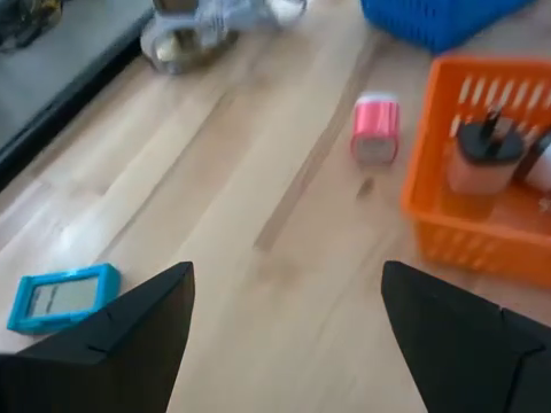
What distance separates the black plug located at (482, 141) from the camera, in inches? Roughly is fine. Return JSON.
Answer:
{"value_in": 8}
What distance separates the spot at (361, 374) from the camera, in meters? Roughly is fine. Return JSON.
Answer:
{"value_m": 0.18}
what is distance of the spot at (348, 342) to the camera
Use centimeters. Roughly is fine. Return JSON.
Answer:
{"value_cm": 19}
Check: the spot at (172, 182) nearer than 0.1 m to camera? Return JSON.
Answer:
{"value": false}
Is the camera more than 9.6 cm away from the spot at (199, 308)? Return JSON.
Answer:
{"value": true}
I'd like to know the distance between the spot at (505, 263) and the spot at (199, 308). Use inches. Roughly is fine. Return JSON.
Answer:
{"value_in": 6}
